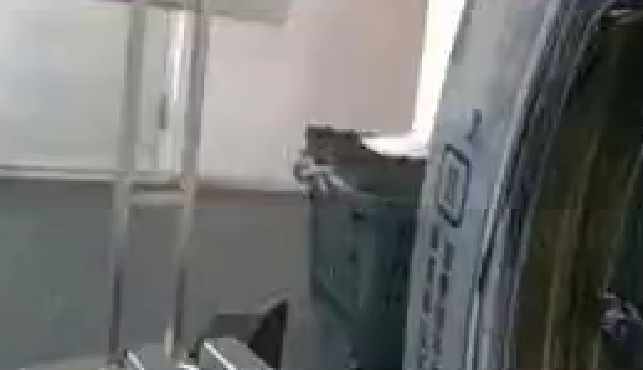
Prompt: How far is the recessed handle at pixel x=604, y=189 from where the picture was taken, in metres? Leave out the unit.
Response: 0.24

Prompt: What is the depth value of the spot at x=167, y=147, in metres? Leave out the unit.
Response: 3.11

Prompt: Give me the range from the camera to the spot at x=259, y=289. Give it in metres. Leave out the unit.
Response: 2.05

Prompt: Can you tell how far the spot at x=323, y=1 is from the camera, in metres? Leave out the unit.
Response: 3.14

